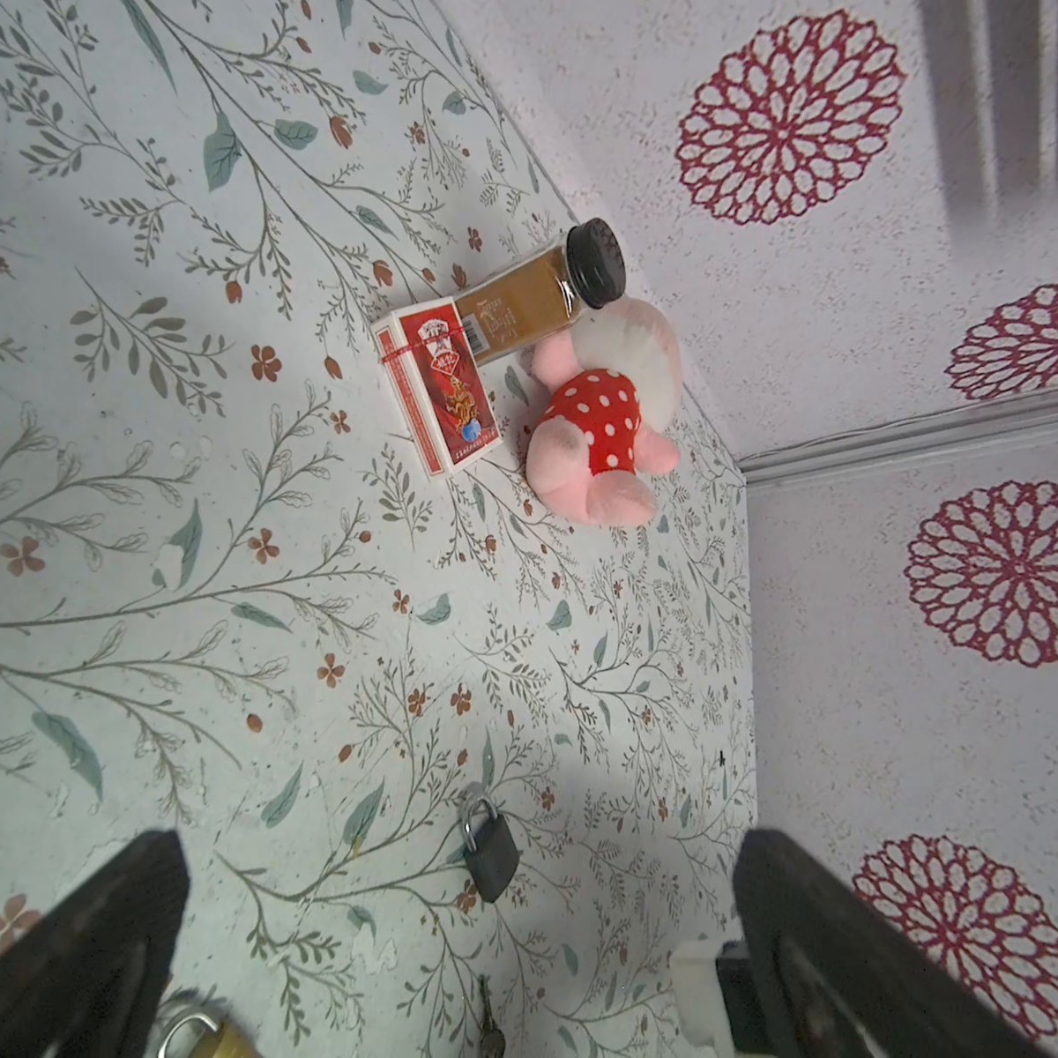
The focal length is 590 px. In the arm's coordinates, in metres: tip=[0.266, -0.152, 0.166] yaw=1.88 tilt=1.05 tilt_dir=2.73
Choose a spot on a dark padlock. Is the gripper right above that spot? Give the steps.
Dark padlock: pixel (490, 850)
Where the gripper would land: (456, 865)
Error right in the image ≈ 0.199 m
Error up in the image ≈ -0.056 m, ignoring height (the point only appears above the landing spot because of the viewpoint)
Image right, in the arm's axes = (cos(yaw), sin(yaw)) = (cos(1.88), sin(1.88)) = (-0.304, 0.953)
Image up, in the arm's axes = (-sin(yaw), cos(yaw)) = (-0.953, -0.304)
Move = error right × image right + error up × image up = 0.199 × (-0.304, 0.953) + (-0.056) × (-0.953, -0.304) = (-0.007, 0.207) m
New position = tip + move = (0.266, -0.152) + (-0.007, 0.207) = (0.259, 0.055) m
Length of the move = √((-0.007)² + 0.207²) = 0.207 m
Lined up (within 0.02 m)? 0.207 ≥ 0.02, so no
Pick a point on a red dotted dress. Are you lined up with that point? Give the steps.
Red dotted dress: pixel (596, 402)
Where the gripper would land: (456, 865)
Error right in the image ≈ 0.263 m
Error up in the image ≈ 0.198 m
Image right, in the arm's axes = (cos(yaw), sin(yaw)) = (cos(1.88), sin(1.88)) = (-0.304, 0.953)
Image up, in the arm's axes = (-sin(yaw), cos(yaw)) = (-0.953, -0.304)
Move = error right × image right + error up × image up = 0.263 × (-0.304, 0.953) + 0.198 × (-0.953, -0.304) = (-0.269, 0.190) m
New position = tip + move = (0.266, -0.152) + (-0.269, 0.190) = (-0.003, 0.038) m
Length of the move = √((-0.269)² + 0.190²) = 0.329 m
Lined up (within 0.02 m)? 0.329 ≥ 0.02, so no
